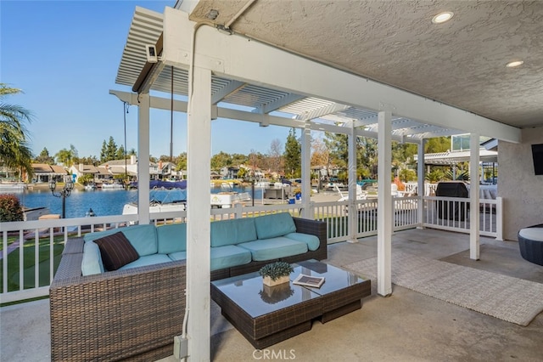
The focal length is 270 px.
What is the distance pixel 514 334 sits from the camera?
2.48 m

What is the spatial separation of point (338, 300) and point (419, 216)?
6.33 m

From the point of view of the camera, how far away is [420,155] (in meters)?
7.96

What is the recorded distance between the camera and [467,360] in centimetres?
210

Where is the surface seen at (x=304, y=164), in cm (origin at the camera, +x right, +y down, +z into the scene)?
(67, -34, 556)

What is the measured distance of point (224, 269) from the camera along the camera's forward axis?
3391 mm

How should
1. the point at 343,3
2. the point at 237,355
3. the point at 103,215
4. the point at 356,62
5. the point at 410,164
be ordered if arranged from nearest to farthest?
the point at 343,3, the point at 237,355, the point at 356,62, the point at 103,215, the point at 410,164

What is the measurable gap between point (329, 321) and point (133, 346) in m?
1.75

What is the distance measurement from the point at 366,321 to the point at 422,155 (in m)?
6.70

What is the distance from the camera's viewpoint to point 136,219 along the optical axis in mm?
3861

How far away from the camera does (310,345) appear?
2316 mm

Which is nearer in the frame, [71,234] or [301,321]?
[301,321]

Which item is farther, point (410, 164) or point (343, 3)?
point (410, 164)

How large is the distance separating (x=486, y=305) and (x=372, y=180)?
980cm

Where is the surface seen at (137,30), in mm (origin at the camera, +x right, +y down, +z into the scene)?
(-1259, -1410, 2531)

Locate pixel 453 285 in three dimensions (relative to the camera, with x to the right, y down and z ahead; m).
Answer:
(2.44, 1.40, 3.62)

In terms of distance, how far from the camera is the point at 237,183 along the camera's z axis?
6832 millimetres

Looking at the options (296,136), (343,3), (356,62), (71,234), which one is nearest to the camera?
(343,3)

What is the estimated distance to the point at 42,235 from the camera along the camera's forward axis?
19.4 feet

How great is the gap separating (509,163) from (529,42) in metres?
5.70

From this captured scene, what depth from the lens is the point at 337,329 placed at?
256 centimetres

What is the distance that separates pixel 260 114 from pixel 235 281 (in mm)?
3118

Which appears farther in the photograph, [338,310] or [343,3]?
[338,310]
